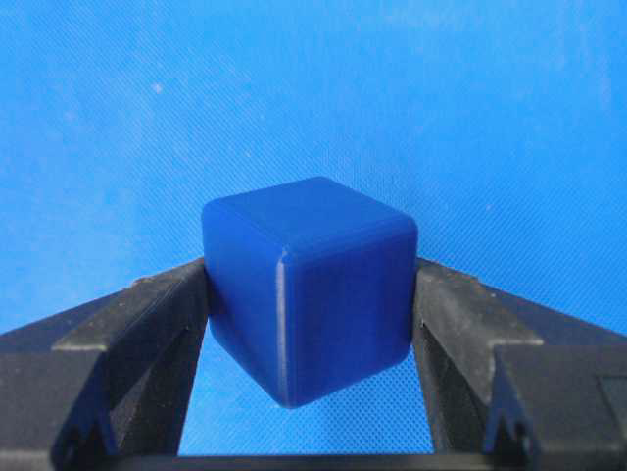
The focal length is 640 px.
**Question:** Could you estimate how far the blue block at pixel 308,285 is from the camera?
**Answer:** 10.7 centimetres

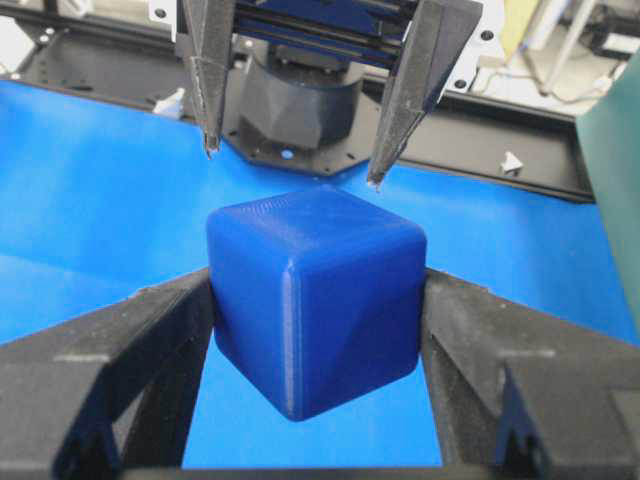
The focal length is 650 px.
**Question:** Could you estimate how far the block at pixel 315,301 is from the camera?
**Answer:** 11.7 centimetres

